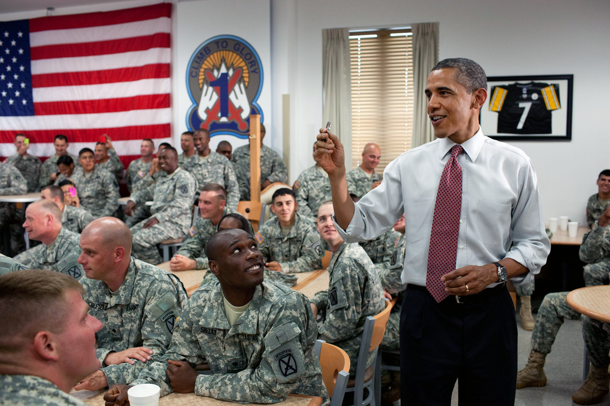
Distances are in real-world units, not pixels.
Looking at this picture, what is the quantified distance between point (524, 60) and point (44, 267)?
562 cm

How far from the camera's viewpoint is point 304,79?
6676 millimetres

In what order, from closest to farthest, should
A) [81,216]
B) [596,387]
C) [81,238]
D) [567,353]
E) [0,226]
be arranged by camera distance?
1. [81,238]
2. [596,387]
3. [567,353]
4. [81,216]
5. [0,226]

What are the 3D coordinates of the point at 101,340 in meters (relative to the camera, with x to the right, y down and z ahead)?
(-0.88, 0.59, 2.04)

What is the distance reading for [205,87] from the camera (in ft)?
22.4

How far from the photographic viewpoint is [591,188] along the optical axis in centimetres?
576

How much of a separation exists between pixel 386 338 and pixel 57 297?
2055 millimetres

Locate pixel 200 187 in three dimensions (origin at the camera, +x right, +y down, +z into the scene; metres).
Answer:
(-1.27, -0.19, 5.77)

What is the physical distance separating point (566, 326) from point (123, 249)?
416cm

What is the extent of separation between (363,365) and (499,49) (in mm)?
5100

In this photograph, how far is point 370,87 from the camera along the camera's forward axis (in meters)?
6.53

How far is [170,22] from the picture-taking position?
707 centimetres

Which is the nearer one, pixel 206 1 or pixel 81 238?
pixel 81 238

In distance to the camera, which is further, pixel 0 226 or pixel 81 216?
pixel 0 226

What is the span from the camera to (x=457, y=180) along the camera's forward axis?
1.45 meters

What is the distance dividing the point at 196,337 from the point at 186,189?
11.5 ft

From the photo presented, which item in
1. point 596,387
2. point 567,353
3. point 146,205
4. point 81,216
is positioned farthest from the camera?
point 146,205

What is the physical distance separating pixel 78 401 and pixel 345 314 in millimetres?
1585

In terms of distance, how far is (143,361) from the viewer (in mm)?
1766

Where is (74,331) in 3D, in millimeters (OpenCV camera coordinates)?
(-454, 254, 930)

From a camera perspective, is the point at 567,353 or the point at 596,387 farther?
the point at 567,353

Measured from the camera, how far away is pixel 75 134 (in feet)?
25.5

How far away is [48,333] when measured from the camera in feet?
2.90
